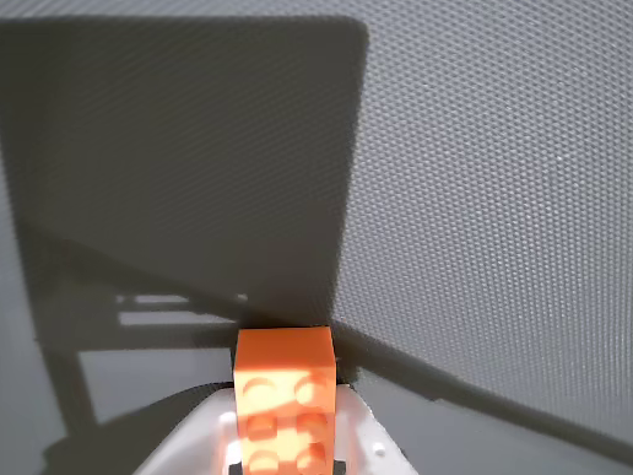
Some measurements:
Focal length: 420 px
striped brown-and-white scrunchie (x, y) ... not visible
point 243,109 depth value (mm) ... 73
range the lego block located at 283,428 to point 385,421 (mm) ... 27
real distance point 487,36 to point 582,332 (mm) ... 62
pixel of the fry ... no fry in this image
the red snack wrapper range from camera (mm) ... not in frame
